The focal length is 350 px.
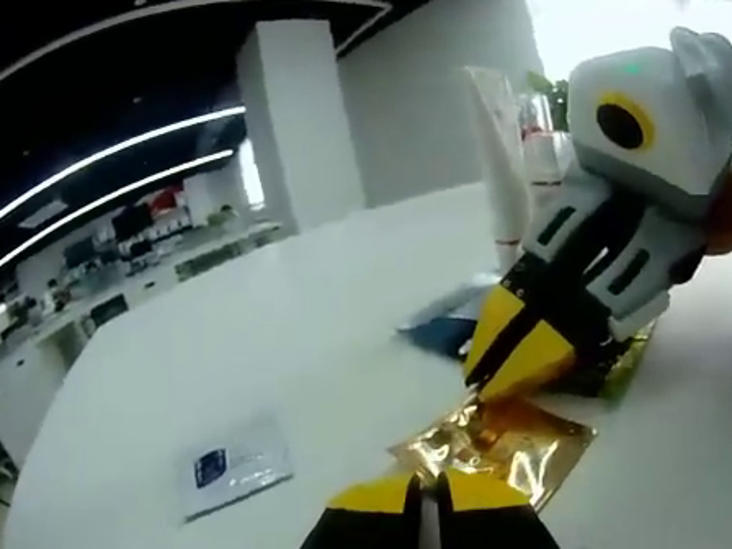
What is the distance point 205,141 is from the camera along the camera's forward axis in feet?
15.524

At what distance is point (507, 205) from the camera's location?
0.264 m

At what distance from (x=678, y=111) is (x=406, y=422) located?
0.168 metres

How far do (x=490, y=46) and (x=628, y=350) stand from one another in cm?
282.3

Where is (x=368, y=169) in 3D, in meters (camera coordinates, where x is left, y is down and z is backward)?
(-0.002, -1.143, -3.653)

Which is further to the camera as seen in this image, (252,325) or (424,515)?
(252,325)

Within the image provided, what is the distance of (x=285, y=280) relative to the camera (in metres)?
0.479

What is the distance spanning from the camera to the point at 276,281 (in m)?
0.486

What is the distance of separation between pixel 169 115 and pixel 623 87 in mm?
4730

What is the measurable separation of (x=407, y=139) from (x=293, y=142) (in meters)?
1.100

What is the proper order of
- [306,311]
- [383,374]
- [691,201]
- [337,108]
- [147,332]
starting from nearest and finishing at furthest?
1. [691,201]
2. [383,374]
3. [306,311]
4. [147,332]
5. [337,108]

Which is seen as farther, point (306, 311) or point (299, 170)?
point (299, 170)

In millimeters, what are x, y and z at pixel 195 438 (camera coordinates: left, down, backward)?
(106, 93, -173)

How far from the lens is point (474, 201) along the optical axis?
73.6 centimetres

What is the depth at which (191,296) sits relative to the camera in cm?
59.2

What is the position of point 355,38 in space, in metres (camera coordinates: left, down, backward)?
(0.214, -2.442, -2.982)

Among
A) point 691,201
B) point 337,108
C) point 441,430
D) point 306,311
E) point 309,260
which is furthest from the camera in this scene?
point 337,108

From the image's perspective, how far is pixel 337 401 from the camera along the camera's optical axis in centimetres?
17.8

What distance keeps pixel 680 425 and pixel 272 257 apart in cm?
72.1

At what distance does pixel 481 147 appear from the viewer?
260 mm

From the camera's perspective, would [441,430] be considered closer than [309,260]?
Yes

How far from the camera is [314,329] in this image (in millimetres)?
281

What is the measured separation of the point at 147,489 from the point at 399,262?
13.43 inches
